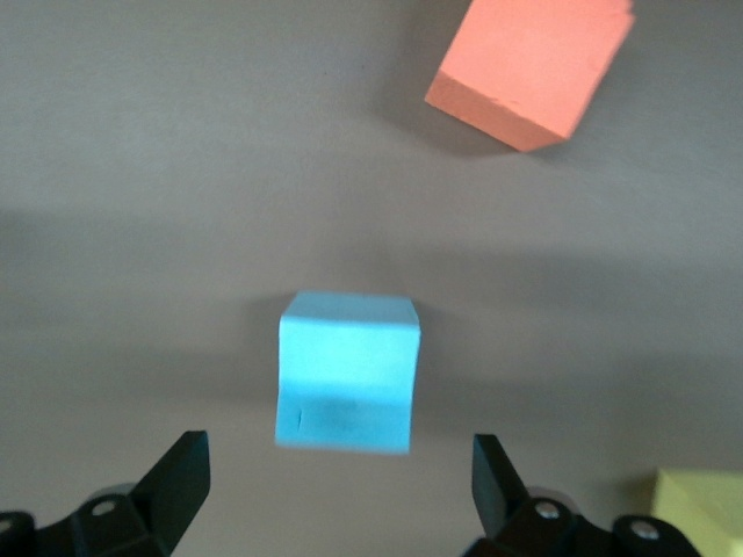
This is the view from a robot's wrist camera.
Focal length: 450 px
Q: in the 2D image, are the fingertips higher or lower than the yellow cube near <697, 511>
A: higher
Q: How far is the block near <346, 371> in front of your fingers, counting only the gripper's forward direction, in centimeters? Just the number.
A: 3.9
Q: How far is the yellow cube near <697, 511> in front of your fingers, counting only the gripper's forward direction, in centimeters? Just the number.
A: 7.3
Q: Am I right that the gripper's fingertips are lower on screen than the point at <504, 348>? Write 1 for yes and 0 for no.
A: 1
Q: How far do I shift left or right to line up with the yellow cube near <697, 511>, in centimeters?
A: right 19.0
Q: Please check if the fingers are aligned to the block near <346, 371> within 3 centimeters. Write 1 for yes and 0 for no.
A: 1
